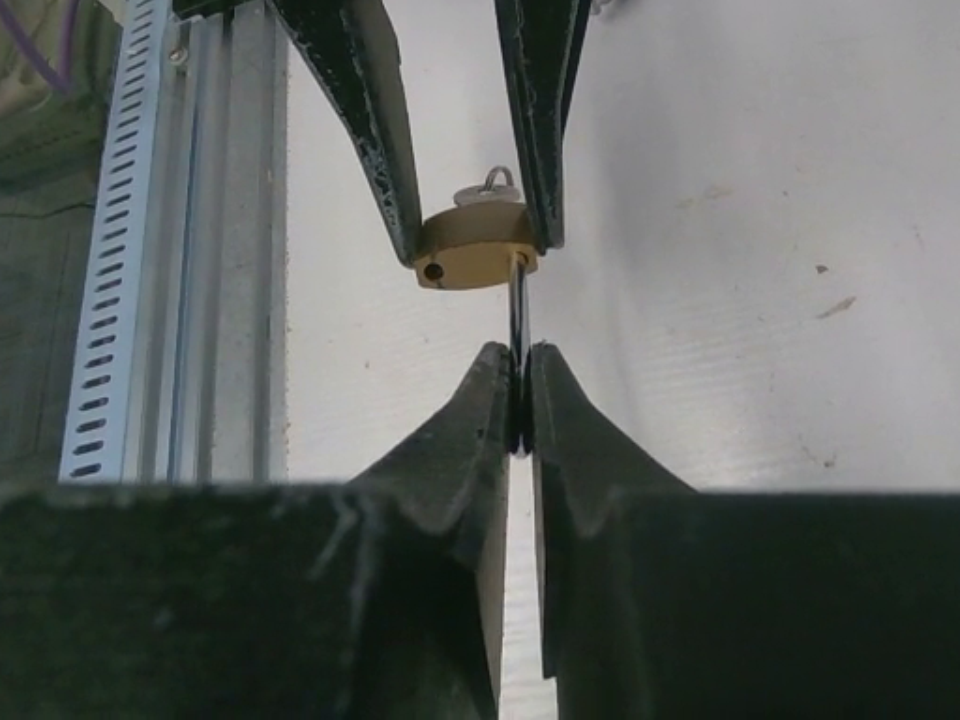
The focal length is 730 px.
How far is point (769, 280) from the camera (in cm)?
28.0
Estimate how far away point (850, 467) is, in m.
0.25
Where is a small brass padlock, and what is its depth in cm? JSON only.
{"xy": [471, 242], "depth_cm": 17.6}
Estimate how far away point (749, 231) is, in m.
0.29
